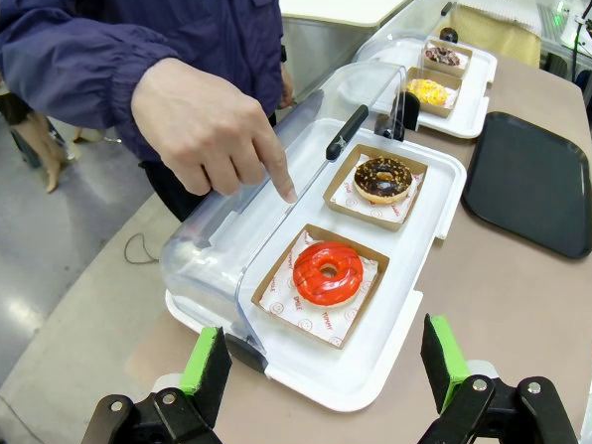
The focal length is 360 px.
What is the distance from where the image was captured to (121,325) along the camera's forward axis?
4.653 ft

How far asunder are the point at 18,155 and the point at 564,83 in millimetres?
3612

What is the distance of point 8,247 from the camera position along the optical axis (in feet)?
5.881

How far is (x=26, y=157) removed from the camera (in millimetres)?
2233

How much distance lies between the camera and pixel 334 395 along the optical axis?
1.209 ft

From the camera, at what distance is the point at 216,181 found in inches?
11.03

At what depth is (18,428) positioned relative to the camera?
1.075 meters

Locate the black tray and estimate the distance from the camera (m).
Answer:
[532, 182], 0.575 m

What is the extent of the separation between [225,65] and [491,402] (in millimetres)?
634

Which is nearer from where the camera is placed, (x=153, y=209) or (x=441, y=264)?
(x=441, y=264)

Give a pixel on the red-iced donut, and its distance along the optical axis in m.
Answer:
[327, 272], 0.481 m

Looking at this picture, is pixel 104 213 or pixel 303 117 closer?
pixel 303 117

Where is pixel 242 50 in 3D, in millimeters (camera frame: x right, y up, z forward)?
(-98, 317, 609)

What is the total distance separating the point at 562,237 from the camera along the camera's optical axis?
495 mm

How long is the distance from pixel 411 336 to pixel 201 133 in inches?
13.75

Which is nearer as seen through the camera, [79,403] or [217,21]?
[217,21]

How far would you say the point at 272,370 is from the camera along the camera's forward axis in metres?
0.390

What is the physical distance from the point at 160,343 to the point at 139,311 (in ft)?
3.798

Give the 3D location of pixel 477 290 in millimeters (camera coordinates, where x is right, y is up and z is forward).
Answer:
(255, -97, 458)
